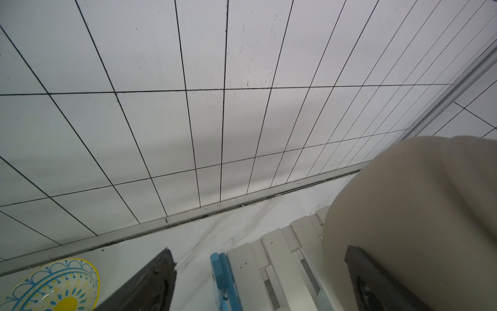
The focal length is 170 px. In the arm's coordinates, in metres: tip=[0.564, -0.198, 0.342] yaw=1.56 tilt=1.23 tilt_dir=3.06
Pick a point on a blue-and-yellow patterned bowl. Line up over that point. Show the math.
Blue-and-yellow patterned bowl: pixel (63, 287)
Going straight down, the gripper lands at: (244, 274)
Error right in the picture ≈ -0.268 m
Error up in the picture ≈ 0.023 m (measured in the arm's xy plane; from this camera angle, the point appears below the landing spot)
Picture right, in the arm's axes = (cos(yaw), sin(yaw)) = (cos(1.56), sin(1.56)) = (0.011, 1.000)
Picture up, in the arm's axes = (-sin(yaw), cos(yaw)) = (-1.000, 0.011)
Move = error right × picture right + error up × picture up = -0.268 × (0.011, 1.000) + 0.023 × (-1.000, 0.011) = (-0.026, -0.268) m
New position = tip + move = (0.564, -0.198) + (-0.026, -0.268) = (0.538, -0.466) m
Distance to move = √((-0.026)² + (-0.268)²) = 0.269 m
Already lined up (within 0.02 m)? 0.269 ≥ 0.02, so no
